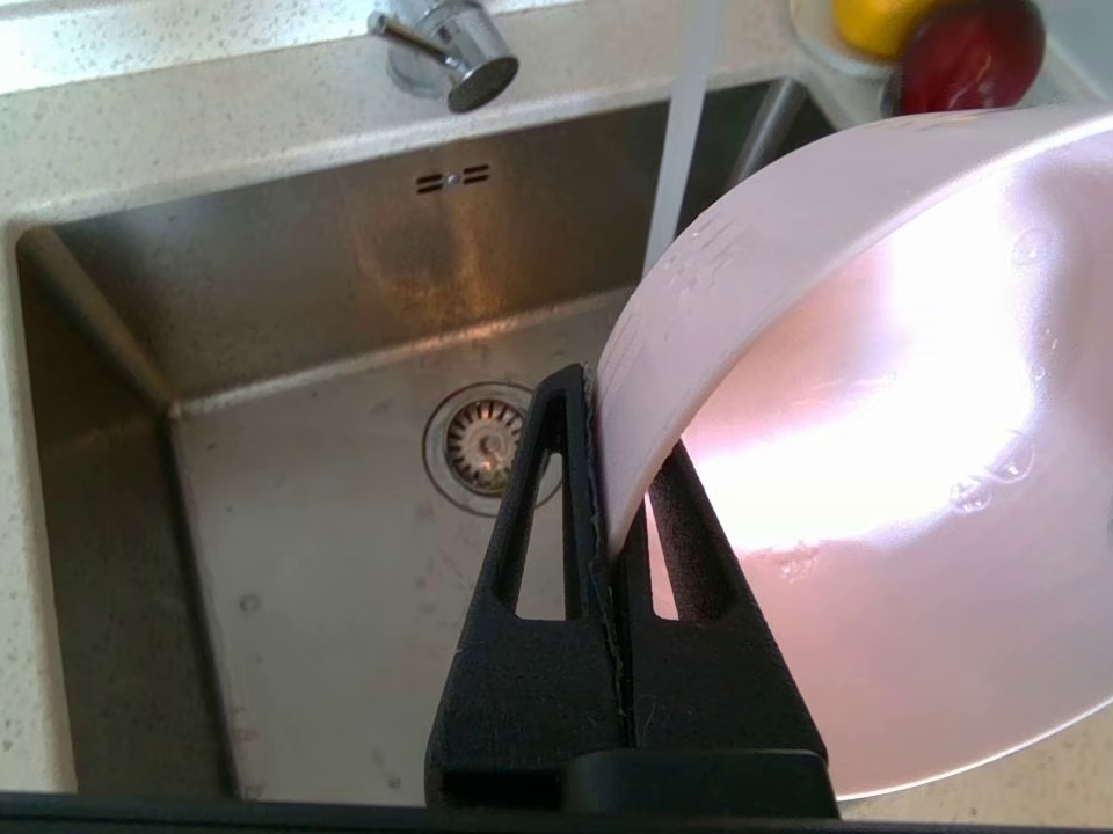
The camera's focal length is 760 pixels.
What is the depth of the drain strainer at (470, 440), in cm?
60.4
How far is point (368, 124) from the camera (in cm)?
43.6
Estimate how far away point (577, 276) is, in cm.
59.1
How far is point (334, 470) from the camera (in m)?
0.568
